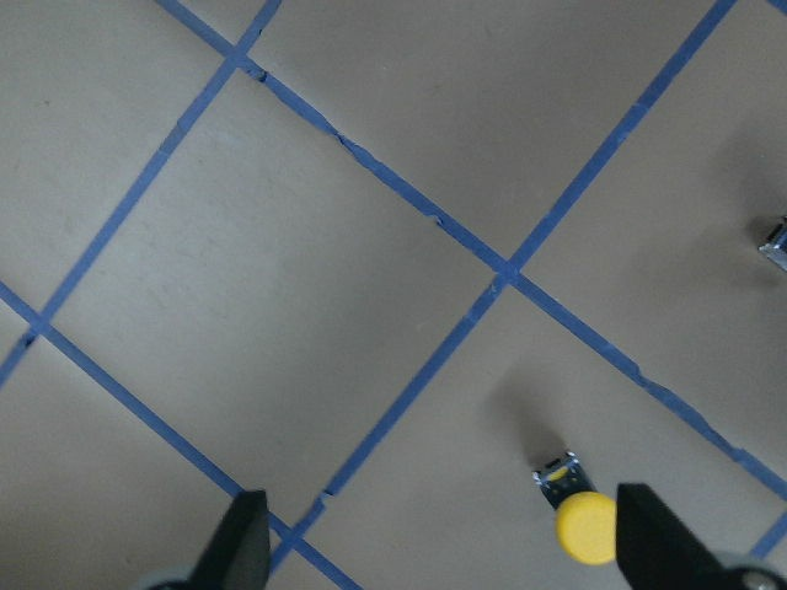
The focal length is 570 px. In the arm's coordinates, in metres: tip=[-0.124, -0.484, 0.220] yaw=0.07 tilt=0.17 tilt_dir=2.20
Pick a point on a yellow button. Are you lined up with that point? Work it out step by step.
Yellow button: at (585, 513)
Spot straight below the gripper: (446, 389)
Error right in the picture ≈ 0.077 m
Error up in the picture ≈ -0.063 m
Picture right, in the arm's axes = (cos(yaw), sin(yaw)) = (cos(0.07), sin(0.07)) = (0.998, 0.070)
Picture up, in the arm's axes = (-sin(yaw), cos(yaw)) = (-0.070, 0.998)
Move = error right × picture right + error up × picture up = 0.077 × (0.998, 0.070) + (-0.063) × (-0.070, 0.998) = (0.081, -0.057) m
Goal = tip + move = (-0.124, -0.484) + (0.081, -0.057) = (-0.043, -0.541) m
Length of the move = √(0.081² + (-0.057)²) = 0.099 m
Lined up (within 0.02 m)? 0.099 ≥ 0.02, so no
